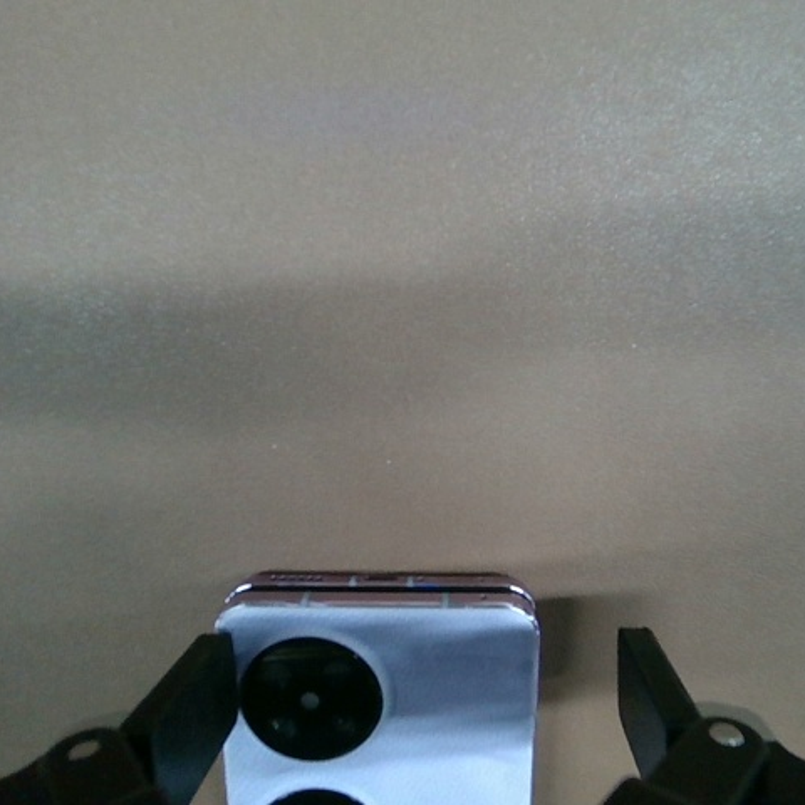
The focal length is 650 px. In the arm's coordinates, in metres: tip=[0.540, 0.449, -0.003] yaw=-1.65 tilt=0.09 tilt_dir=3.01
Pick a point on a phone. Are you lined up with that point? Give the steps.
Phone: pixel (379, 705)
Spot straight below the gripper: (427, 641)
Gap right in the image ≈ -0.010 m
Gap up in the image ≈ -0.005 m
Image right, in the arm's axes = (cos(yaw), sin(yaw)) = (cos(-1.65), sin(-1.65)) = (-0.079, -0.997)
Image up, in the arm's axes = (-sin(yaw), cos(yaw)) = (0.997, -0.079)
Move = gap right × image right + gap up × image up = -0.010 × (-0.079, -0.997) + (-0.005) × (0.997, -0.079) = (-0.004, 0.010) m
Target = tip + move = (0.540, 0.449) + (-0.004, 0.010) = (0.536, 0.459) m
Length of the move = √((-0.004)² + 0.010²) = 0.011 m
Lined up (within 0.02 m)? 0.011 < 0.02, so yes
